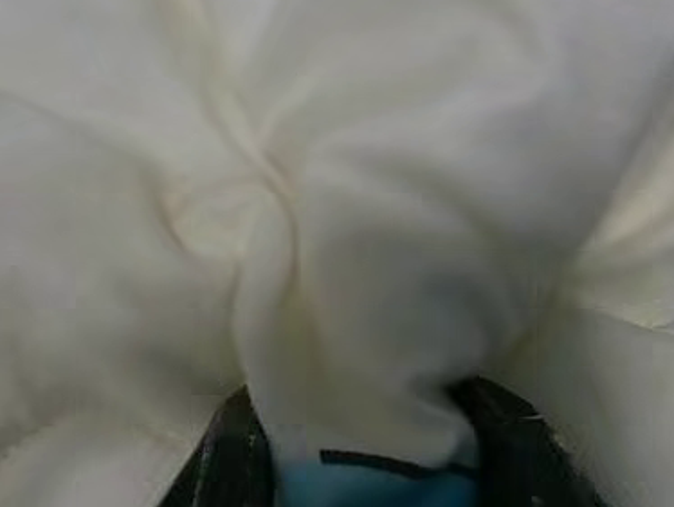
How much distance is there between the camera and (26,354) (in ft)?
0.308

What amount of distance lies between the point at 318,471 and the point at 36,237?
0.045m

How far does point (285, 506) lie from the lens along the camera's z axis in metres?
0.082

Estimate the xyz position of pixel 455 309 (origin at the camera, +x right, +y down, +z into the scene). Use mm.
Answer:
(14, 7, 88)

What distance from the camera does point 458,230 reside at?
85mm

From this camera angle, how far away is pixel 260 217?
0.289 feet

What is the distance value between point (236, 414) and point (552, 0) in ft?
0.191

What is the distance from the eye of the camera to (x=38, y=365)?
94mm

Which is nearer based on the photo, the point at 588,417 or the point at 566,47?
the point at 566,47

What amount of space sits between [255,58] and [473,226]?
3.3cm

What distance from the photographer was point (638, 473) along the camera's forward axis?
105 mm

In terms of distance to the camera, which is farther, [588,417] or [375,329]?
[588,417]

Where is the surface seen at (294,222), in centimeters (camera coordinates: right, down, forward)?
(-0.5, -0.4, 8.6)

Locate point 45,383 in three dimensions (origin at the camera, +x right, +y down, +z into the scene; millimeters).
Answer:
(-39, 17, 96)

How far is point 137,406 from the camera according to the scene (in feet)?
0.322

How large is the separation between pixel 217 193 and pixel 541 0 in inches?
1.73

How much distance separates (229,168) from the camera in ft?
0.300

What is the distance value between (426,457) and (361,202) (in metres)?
0.031

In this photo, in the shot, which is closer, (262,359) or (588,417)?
(262,359)

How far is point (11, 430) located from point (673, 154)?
9.9 centimetres

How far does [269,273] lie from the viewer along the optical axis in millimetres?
84
